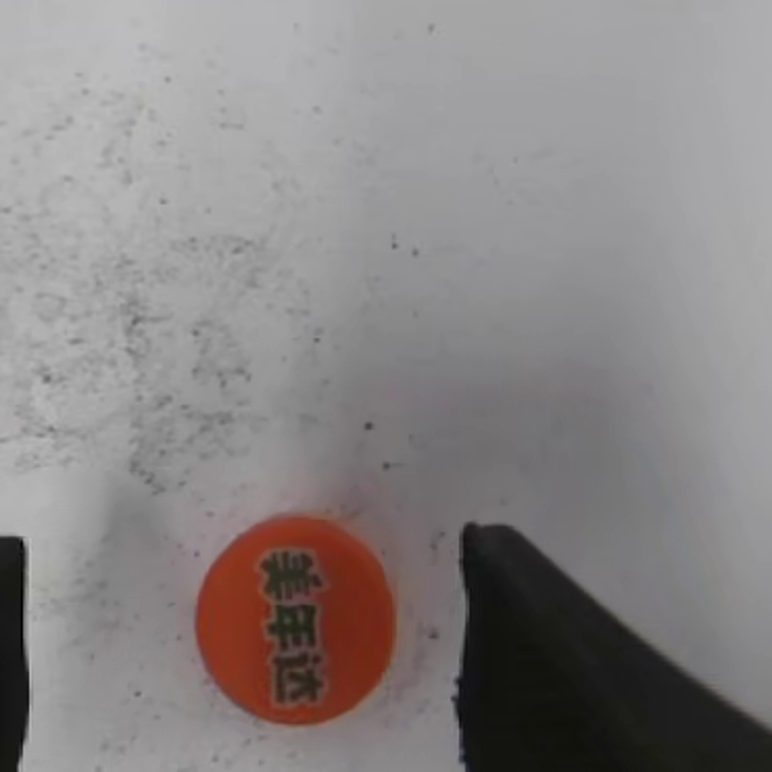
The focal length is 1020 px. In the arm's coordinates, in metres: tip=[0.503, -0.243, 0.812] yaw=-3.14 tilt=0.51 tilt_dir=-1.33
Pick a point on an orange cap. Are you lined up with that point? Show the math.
Orange cap: pixel (293, 620)
Going straight down, the gripper lands at: (263, 589)
Offset right in the picture ≈ 0.004 m
Offset up in the picture ≈ -0.004 m
Picture right, in the arm's axes = (cos(yaw), sin(yaw)) = (cos(-3.14), sin(-3.14)) = (-1.000, -0.002)
Picture up, in the arm's axes = (-sin(yaw), cos(yaw)) = (0.002, -1.000)
Move = offset right × picture right + offset up × picture up = 0.004 × (-1.000, -0.002) + (-0.004) × (0.002, -1.000) = (-0.004, 0.004) m
Target = tip + move = (0.503, -0.243) + (-0.004, 0.004) = (0.499, -0.239) m
Length of the move = √((-0.004)² + 0.004²) = 0.006 m
Lined up (within 0.02 m)? 0.006 < 0.02, so yes
